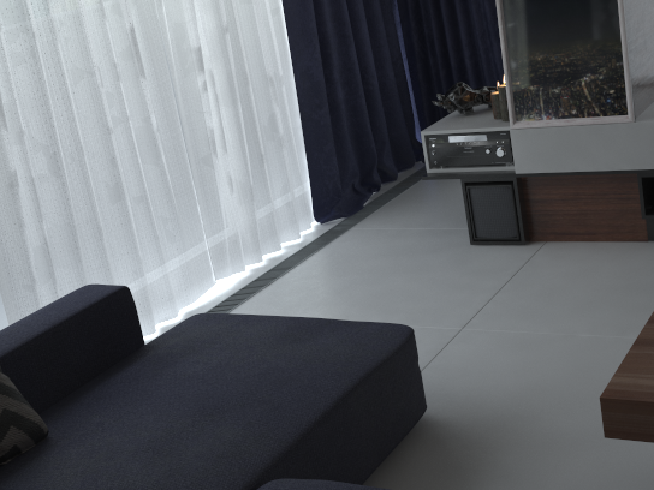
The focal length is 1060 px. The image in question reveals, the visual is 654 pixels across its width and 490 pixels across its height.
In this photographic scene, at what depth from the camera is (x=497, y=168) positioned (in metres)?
4.46

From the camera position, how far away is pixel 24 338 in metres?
2.93

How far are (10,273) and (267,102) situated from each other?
5.52 feet

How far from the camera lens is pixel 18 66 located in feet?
12.1

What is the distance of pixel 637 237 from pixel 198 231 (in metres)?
1.80

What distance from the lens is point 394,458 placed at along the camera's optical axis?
2969 millimetres

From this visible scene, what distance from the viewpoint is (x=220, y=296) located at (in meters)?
4.55

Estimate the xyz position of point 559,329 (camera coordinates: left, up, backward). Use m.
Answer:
(-0.78, -0.28, -3.59)

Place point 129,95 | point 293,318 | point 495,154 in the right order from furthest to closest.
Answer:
point 495,154, point 129,95, point 293,318

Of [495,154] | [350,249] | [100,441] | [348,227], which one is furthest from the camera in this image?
[348,227]

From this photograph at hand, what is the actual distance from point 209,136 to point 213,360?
169 centimetres

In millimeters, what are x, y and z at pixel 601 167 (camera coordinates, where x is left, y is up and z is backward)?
(-1080, 306, -4176)

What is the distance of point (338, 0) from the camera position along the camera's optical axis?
17.6 ft

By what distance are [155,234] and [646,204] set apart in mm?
1939

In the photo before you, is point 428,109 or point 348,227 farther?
point 428,109

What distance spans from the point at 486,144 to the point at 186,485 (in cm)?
251

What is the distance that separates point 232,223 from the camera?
4.70 m

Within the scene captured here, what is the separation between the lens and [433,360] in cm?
353

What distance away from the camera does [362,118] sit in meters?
5.57

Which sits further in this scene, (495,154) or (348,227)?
(348,227)

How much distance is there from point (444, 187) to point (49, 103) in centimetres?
244

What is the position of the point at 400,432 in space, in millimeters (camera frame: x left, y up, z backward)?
(-205, -520, -2969)

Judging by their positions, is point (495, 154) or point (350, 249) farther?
point (350, 249)
